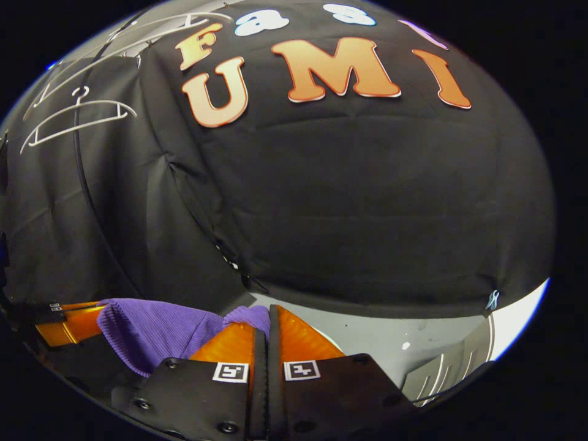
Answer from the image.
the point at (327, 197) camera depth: 691 millimeters
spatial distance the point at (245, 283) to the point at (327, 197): 777 millimeters
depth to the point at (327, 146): 603 millimeters
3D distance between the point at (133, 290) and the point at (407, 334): 1500 millimeters
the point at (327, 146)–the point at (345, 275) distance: 621 millimeters
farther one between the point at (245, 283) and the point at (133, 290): the point at (245, 283)
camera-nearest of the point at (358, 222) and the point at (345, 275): the point at (358, 222)
